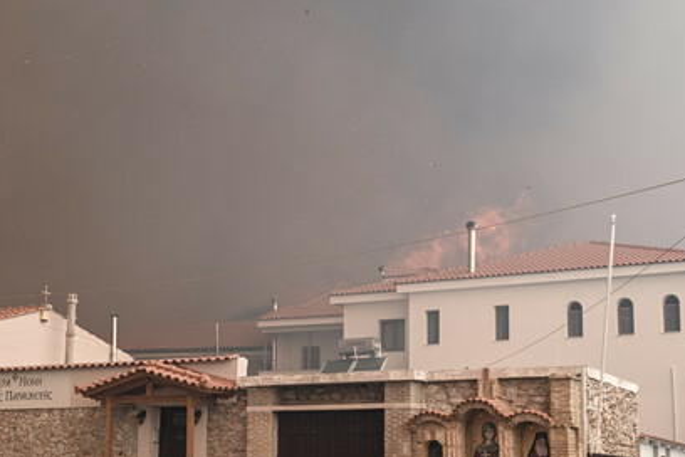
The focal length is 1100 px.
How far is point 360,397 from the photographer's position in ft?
92.0

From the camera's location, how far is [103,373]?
30936 mm

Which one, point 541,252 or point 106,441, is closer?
point 106,441

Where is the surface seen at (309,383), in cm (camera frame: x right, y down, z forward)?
(-84, 400, 2833)

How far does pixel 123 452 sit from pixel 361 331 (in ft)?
89.7

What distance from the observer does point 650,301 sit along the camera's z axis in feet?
158

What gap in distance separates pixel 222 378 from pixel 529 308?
80.9 feet

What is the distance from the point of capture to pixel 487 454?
85.2 feet

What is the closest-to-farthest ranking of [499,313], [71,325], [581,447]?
[581,447] → [71,325] → [499,313]

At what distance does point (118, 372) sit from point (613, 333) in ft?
83.9

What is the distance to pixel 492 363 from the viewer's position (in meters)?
50.9

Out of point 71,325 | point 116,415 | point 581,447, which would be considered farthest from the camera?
point 71,325

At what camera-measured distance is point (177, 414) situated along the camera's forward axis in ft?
97.8

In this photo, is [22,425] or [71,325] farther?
[71,325]

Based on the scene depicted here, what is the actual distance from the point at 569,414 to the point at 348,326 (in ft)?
104

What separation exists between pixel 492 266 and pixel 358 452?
2721 cm

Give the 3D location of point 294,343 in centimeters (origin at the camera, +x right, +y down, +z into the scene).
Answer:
(-278, 668, 6385)

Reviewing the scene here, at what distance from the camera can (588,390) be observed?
26.3 m

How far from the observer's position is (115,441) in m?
30.1

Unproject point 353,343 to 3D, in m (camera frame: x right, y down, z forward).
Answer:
(0.46, 4.86, 46.50)

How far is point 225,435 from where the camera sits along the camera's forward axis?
96.0ft

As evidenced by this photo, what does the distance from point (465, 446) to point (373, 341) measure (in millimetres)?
12303
